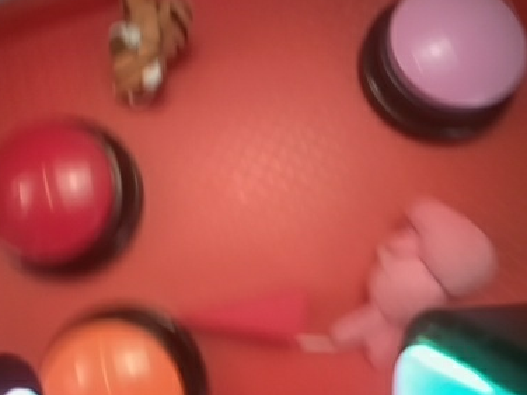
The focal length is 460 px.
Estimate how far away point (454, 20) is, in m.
0.23
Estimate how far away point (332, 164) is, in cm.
25.4
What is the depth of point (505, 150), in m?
0.25
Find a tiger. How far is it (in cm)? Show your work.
Position in the image: (145, 41)
Endpoints: (109, 36), (180, 52)
Apparent size = √((180 - 109)² + (52 - 36)²) = 73 px
Physical size ≈ 3.8 cm
Depth = focal length × physical size / apparent size = 460 × 3.8 / 73 = 23.9 cm
